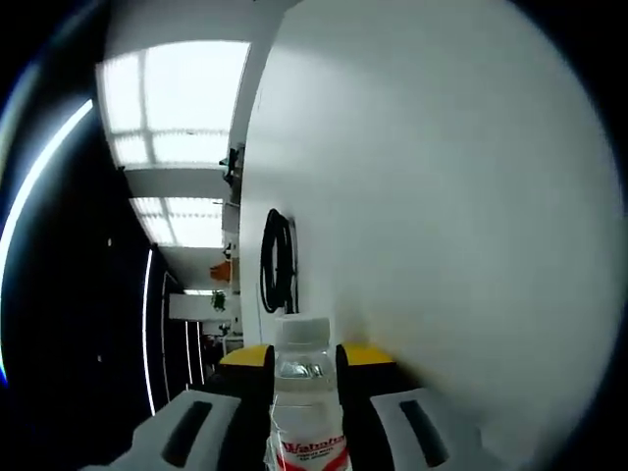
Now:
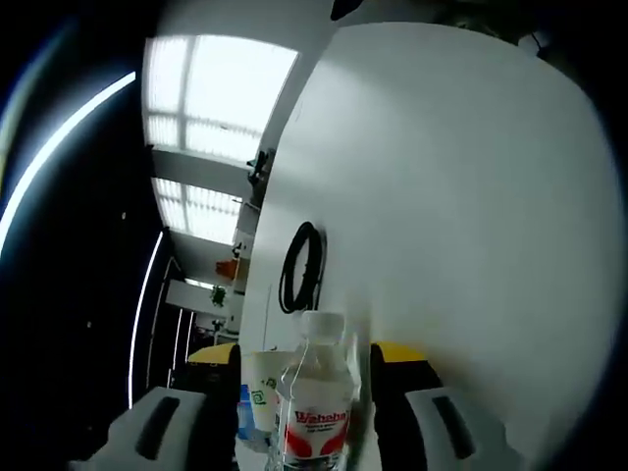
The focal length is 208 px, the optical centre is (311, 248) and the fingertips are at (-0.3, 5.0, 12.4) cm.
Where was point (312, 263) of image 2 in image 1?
[283, 253]
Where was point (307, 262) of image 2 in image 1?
[278, 254]
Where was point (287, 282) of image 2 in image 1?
[266, 277]
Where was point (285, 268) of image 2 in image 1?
[262, 262]
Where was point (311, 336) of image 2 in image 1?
[283, 344]
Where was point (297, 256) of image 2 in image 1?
[273, 248]
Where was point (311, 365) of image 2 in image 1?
[290, 379]
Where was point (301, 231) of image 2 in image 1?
[270, 220]
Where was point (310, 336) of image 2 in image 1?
[282, 344]
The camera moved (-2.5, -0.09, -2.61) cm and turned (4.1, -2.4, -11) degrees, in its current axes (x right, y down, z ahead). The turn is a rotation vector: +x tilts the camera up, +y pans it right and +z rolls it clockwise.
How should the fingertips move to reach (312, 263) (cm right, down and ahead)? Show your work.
Same point in image 1: (283, 253)
Lens distortion: small
Without the rotation = (283, 253) rotated by (-4.1, 2.4, 11) degrees = (290, 263)
Disparity in x = 290 - 312 = -22 px
Pixels from centre = 290 - 311 = -21 px
Depth = (focal length * move right - pixels from centre * move ahead) / disparity = (208 * (-2.5) - (-21) * (-2.61)) / (-22) = (-520 - 54.81) / (-22) = -574.81 / (-22) = 26.1 cm
Right of the camera = (x - centre x) * depth / focal length = (312 - 311) * 26.1 / 208 = 0.1 cm
Down from the camera = (y - centre y) * depth / focal length = (263 - 248) * 26.1 / 208 = 1.9 cm
From the fingertips = (right, down, depth) - fingertips = (0.1, 1.9, 26.1) - (-0.3, 5.0, 12.4) = (0.4, -3.1, 13.7) cm
If I closed now, would that point be between the fingertips? no
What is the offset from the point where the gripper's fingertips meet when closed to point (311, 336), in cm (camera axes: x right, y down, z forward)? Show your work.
Same point in image 1: (283, 344)
Lens distortion: too large to triangulate
Depth: about 14.2 cm
Right of the camera: about 0.0 cm
Down from the camera: about 6.4 cm
From the fingertips = (right, down, depth) - fingertips = (0.0, 6.4, 14.2) - (-0.3, 5.0, 12.4) = (0.3, 1.4, 1.8) cm
If I closed now, would that point be between the fingertips? no
